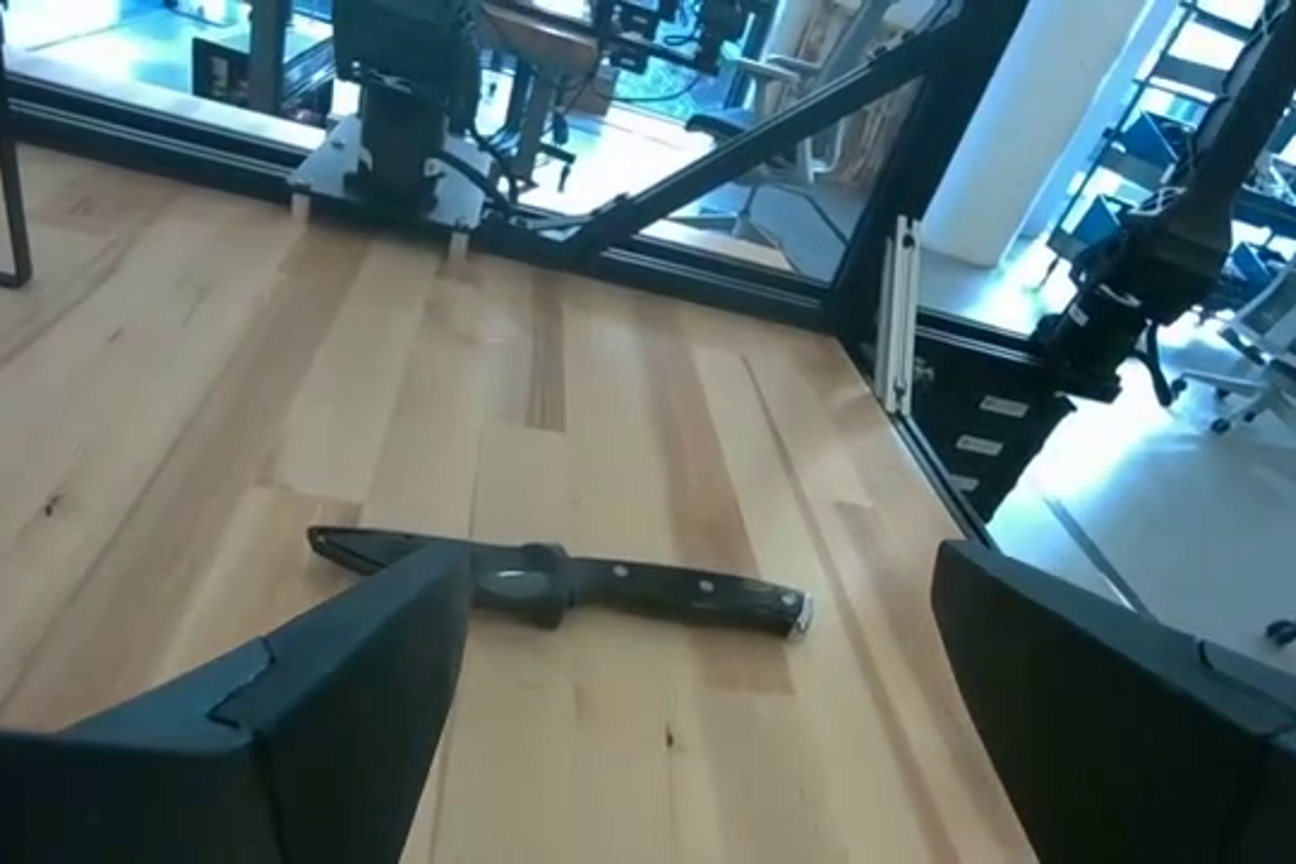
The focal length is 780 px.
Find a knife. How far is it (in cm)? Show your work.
Location: (558, 584)
Endpoints: (315, 552), (809, 623)
Size in the image = √((809 − 315)² + (623 − 552)²) = 499 px
True size ≈ 19.7 cm
Depth = focal length × true size / size in the image = 780 × 19.7 / 499 = 30.8 cm
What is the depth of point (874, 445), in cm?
50.0
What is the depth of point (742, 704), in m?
0.292
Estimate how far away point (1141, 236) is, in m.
0.633
